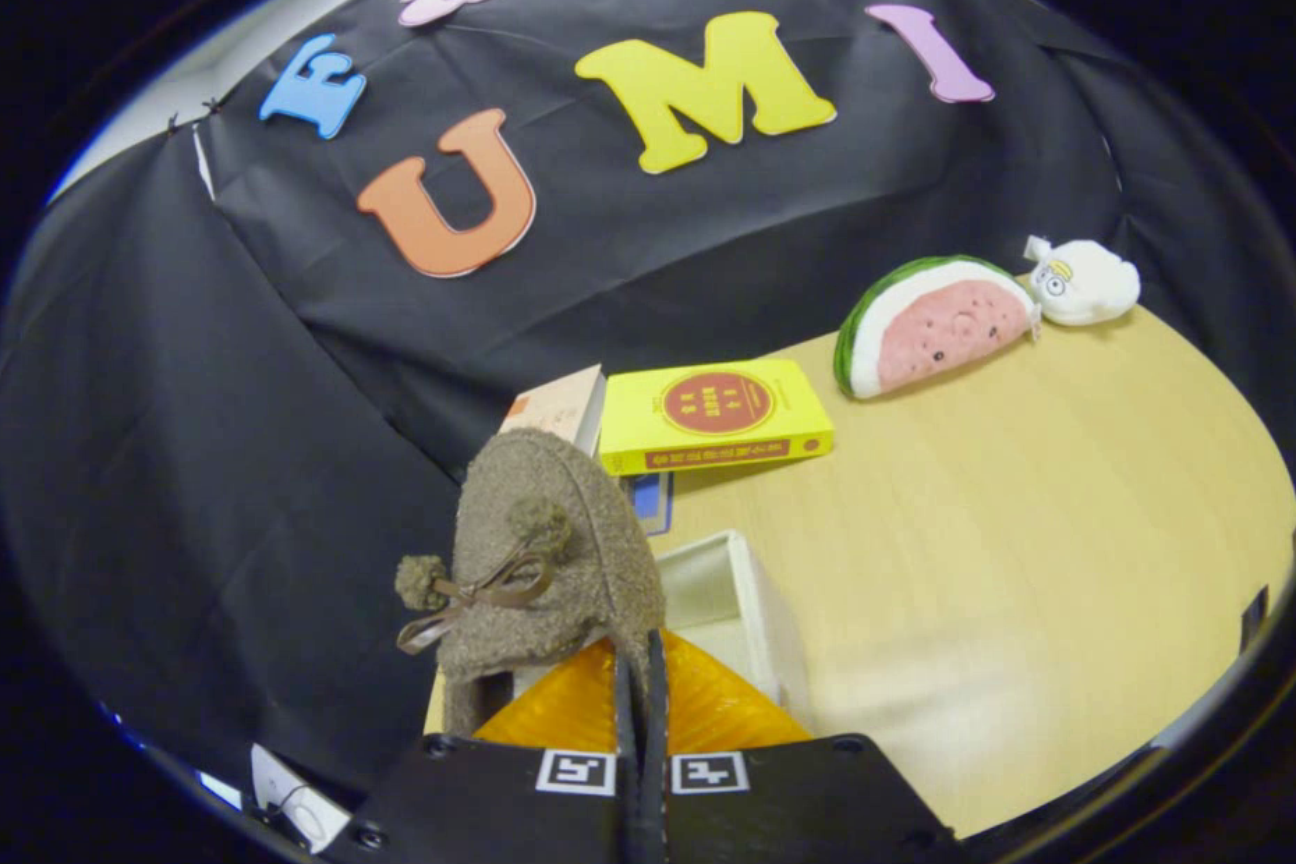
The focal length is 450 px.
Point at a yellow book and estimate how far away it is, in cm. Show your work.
Location: (698, 415)
Edges: (601, 426), (822, 405)
Apparent span = √((822 - 601)² + (426 - 405)²) = 222 px
Real span ≈ 27.0 cm
Distance from the camera = focal length × real span / apparent span = 450 × 27.0 / 222 = 54.7 cm
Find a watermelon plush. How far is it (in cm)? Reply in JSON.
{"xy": [946, 311], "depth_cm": 44.6}
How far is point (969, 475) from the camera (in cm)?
39.5
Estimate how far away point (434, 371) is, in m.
0.827
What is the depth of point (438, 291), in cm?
72.9
